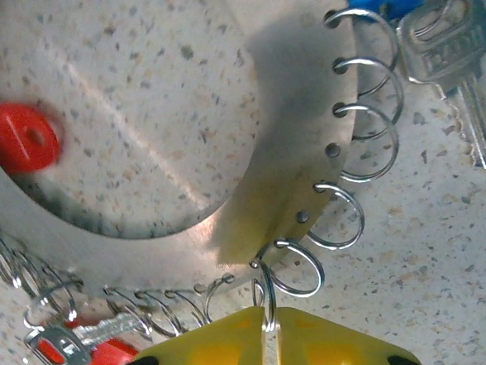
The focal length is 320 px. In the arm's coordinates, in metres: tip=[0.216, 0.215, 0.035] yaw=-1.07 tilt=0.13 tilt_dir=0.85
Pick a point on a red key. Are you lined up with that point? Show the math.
Red key: at (30, 148)
Spot straight below the gripper: (273, 275)
Offset right in the image ≈ -0.078 m
Offset up in the image ≈ 0.047 m
Image right, in the arm's axes = (cos(yaw), sin(yaw)) = (cos(-1.07), sin(-1.07)) = (0.480, -0.877)
Image up, in the arm's axes = (-sin(yaw), cos(yaw)) = (0.877, 0.480)
Move = offset right × image right + offset up × image up = -0.078 × (0.480, -0.877) + 0.047 × (0.877, 0.480) = (0.004, 0.091) m
Goal = tip + move = (0.216, 0.215) + (0.004, 0.091) = (0.220, 0.306) m
Distance to move = √(0.004² + 0.091²) = 0.091 m
Lined up (within 0.02 m)? 0.091 ≥ 0.02, so no
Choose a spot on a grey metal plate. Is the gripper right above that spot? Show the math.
Grey metal plate: at (265, 141)
Spot straight below the gripper: (273, 275)
Offset right in the image ≈ -0.002 m
Offset up in the image ≈ 0.049 m
Image right, in the arm's axes = (cos(yaw), sin(yaw)) = (cos(-1.07), sin(-1.07)) = (0.480, -0.877)
Image up, in the arm's axes = (-sin(yaw), cos(yaw)) = (0.877, 0.480)
Move = offset right × image right + offset up × image up = -0.002 × (0.480, -0.877) + 0.049 × (0.877, 0.480) = (0.042, 0.025) m
Goal = tip + move = (0.216, 0.215) + (0.042, 0.025) = (0.258, 0.240) m
Distance to move = √(0.042² + 0.025²) = 0.049 m
Lined up (within 0.02 m)? 0.049 ≥ 0.02, so no
